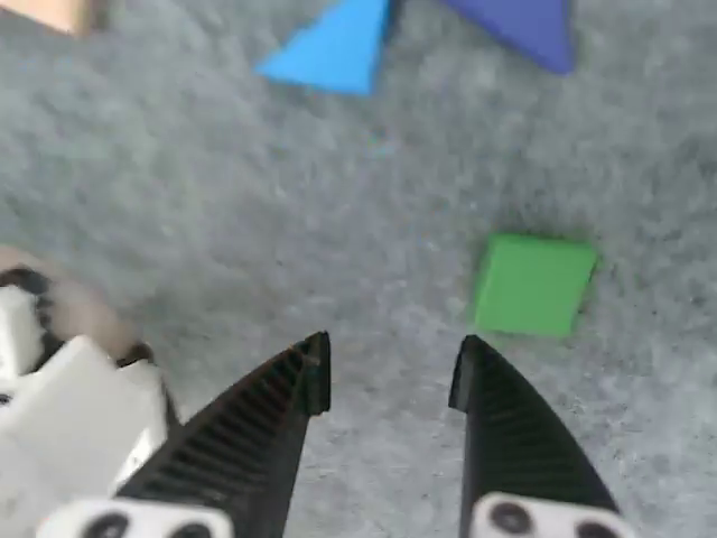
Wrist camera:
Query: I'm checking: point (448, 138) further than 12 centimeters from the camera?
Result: yes
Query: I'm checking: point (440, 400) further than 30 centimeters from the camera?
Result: no
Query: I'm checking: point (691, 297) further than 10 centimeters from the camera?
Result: yes
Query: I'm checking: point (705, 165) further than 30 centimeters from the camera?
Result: no
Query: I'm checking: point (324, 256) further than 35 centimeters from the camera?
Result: no
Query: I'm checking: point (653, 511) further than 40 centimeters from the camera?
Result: no
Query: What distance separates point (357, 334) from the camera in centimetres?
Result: That's 19.8 centimeters.
